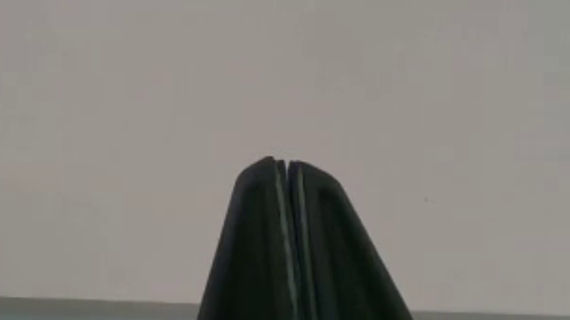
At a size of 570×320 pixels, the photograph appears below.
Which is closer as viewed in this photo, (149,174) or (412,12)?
(149,174)

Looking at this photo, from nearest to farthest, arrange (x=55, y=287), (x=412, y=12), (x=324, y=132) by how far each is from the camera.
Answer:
(x=55, y=287), (x=324, y=132), (x=412, y=12)

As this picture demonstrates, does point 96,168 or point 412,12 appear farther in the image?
point 412,12

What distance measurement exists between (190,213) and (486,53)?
0.260m

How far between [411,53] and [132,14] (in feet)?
0.668

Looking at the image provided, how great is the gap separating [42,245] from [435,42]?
0.313 metres

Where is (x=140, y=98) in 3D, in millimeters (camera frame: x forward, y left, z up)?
(389, 92, 38)

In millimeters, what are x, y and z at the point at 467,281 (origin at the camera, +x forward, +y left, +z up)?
(327, -95, -64)

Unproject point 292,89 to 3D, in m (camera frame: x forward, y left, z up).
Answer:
(0.413, -0.004, 0.046)

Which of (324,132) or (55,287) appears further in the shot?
(324,132)

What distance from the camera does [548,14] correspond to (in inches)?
20.09

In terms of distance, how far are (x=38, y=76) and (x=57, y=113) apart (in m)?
0.039

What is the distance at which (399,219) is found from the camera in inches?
13.66

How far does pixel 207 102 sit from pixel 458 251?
0.176 meters

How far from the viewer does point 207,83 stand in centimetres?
40.7

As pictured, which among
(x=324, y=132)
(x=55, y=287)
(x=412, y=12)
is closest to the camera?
(x=55, y=287)

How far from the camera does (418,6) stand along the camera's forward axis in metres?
0.499

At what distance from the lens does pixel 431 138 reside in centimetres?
39.6

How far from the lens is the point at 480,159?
388 millimetres

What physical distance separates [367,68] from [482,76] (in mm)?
81

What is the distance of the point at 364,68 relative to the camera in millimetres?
437

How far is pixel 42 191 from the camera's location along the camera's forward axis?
0.328m

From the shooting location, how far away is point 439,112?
414 millimetres
